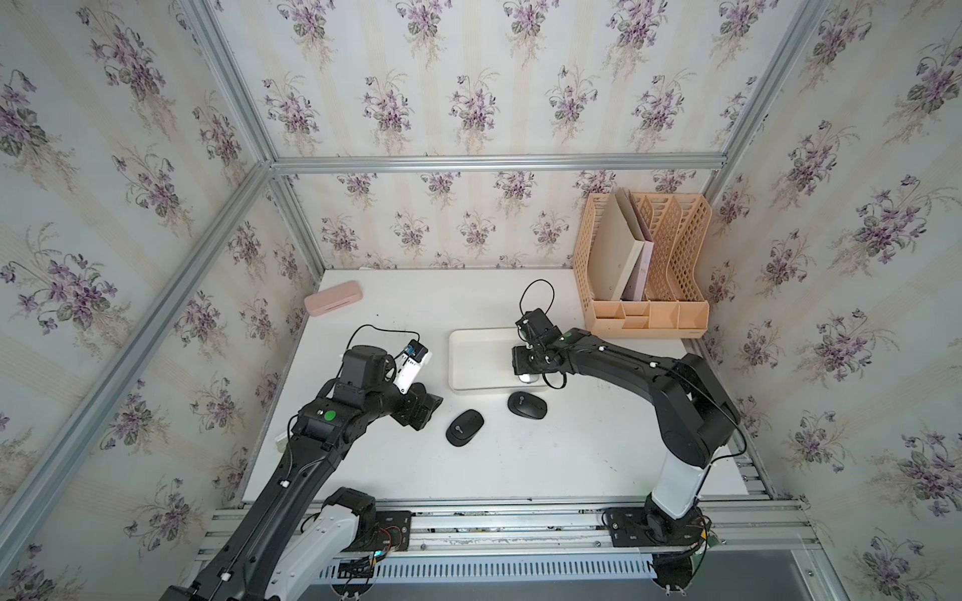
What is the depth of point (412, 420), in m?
0.666
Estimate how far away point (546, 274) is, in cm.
123.4
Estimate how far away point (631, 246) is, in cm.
87.8
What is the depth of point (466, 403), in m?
0.929
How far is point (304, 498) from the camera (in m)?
0.459
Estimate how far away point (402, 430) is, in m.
0.665
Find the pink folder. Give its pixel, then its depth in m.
(636, 290), 1.003 m
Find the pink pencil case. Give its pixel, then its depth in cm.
(325, 300), 111.5 cm
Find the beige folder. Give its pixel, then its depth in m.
(616, 240), 1.003 m
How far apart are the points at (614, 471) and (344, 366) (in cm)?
64.0
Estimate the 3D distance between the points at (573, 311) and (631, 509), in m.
0.541
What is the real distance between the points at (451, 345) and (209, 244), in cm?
59.0
